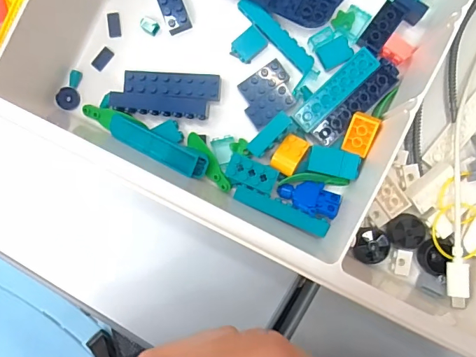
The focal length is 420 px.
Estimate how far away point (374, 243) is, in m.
0.262
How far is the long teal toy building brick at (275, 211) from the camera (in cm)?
27.0
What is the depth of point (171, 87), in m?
0.275
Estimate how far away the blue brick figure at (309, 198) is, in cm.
26.8
